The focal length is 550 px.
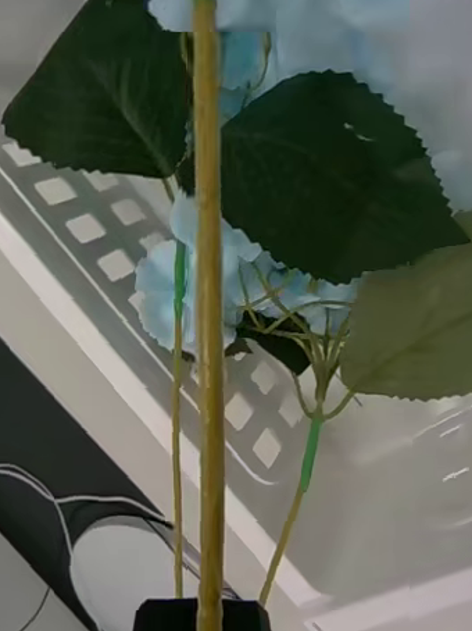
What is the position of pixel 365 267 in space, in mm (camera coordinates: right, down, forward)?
(46, -17, 196)

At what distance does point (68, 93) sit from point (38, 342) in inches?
9.22

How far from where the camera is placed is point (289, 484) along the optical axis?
0.923ft

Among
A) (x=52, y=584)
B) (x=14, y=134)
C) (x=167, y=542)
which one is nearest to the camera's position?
(x=14, y=134)

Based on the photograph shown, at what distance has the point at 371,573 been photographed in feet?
0.808

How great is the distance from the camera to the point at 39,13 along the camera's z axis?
0.291 metres

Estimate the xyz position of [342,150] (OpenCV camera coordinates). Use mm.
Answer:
(39, -60, 206)

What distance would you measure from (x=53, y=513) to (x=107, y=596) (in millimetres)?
299

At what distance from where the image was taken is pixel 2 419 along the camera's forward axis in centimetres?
155.8

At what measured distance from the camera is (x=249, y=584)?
416mm

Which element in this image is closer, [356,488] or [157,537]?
[356,488]

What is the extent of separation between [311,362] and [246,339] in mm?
36

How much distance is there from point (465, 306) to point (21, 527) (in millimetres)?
1783

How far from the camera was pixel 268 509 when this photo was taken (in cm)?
26.2

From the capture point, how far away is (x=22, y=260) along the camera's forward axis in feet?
0.827

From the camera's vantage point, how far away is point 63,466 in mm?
1535

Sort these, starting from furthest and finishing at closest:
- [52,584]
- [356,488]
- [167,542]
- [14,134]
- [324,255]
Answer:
1. [52,584]
2. [167,542]
3. [356,488]
4. [14,134]
5. [324,255]

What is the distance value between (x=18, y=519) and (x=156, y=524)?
537mm

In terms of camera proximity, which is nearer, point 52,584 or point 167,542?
point 167,542

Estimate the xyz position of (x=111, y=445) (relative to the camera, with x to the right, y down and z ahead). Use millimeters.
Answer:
(-99, 104, 425)

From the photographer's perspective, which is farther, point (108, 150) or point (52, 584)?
point (52, 584)

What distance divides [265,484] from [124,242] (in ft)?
0.484

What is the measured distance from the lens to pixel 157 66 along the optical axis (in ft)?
0.745
